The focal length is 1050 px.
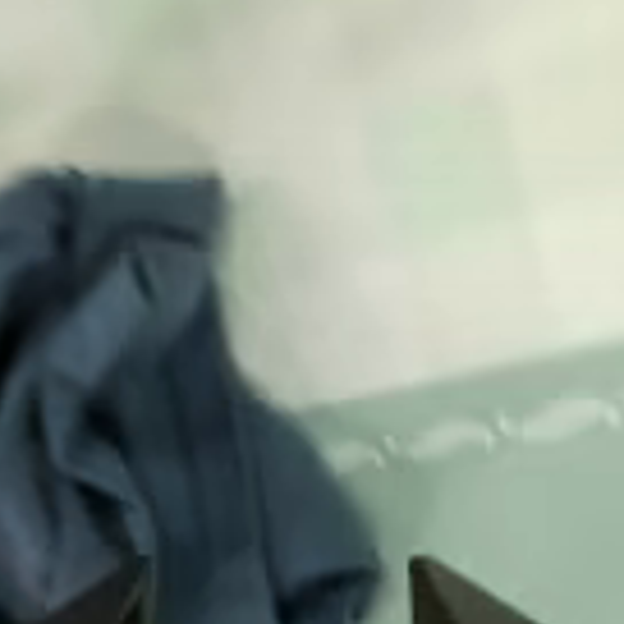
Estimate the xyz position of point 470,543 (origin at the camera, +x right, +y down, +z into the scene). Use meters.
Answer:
(0.047, 0.069, 0.311)

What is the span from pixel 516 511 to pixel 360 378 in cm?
6.0

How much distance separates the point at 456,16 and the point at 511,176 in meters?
0.045

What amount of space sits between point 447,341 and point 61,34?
0.515ft

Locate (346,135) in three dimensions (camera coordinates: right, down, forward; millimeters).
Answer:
(10, -50, 303)

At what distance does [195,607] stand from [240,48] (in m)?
0.170

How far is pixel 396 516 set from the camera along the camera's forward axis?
12.59 inches

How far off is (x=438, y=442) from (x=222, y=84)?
4.86 inches

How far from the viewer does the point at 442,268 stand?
299mm

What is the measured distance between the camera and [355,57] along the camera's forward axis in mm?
297

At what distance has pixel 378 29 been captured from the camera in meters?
0.294

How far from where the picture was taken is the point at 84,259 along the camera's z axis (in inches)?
12.82

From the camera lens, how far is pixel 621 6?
0.269 m

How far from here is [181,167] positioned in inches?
12.88

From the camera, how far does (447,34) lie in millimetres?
287

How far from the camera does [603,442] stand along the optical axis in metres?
0.287

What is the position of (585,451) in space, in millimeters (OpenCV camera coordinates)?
(75, 39, 290)
